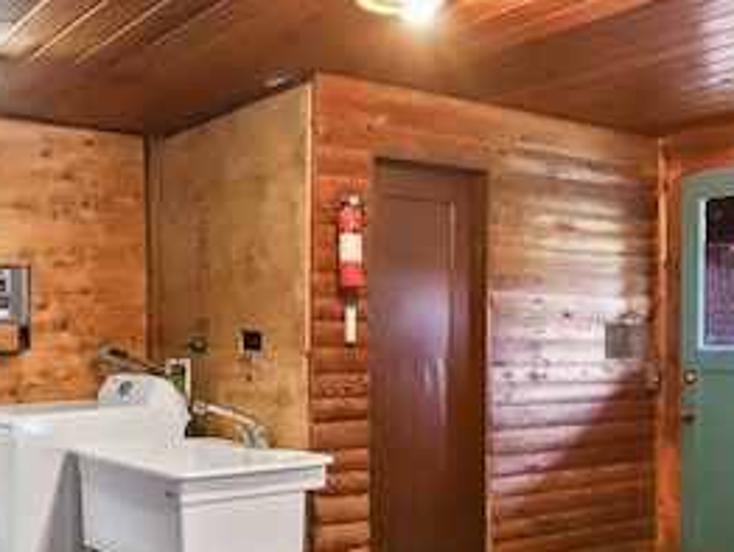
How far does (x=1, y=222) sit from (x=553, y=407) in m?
2.57

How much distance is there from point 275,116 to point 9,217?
1429 mm

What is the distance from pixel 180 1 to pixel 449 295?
1757 mm

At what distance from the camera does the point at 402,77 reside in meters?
3.89

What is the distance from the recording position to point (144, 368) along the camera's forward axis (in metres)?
4.90

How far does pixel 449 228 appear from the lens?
4275 mm

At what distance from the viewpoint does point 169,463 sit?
386cm

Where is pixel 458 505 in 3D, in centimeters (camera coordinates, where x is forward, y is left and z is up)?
(425, -39, -97)

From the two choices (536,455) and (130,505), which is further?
(536,455)

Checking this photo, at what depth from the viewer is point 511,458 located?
432 centimetres

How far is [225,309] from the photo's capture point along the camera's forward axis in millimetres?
4368

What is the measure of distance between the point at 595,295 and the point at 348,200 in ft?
4.56

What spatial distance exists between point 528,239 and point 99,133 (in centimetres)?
209

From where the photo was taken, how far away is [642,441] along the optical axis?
4747 millimetres

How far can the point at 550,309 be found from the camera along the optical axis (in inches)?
176

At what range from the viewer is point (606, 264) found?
466 centimetres

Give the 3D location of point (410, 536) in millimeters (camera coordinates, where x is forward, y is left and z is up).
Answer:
(4116, -184, -1066)

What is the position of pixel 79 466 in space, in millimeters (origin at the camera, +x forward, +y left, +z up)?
(4094, 1095, -745)

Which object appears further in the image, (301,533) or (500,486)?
(500,486)

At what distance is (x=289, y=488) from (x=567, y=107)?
2.01m

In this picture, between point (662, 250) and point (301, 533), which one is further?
point (662, 250)
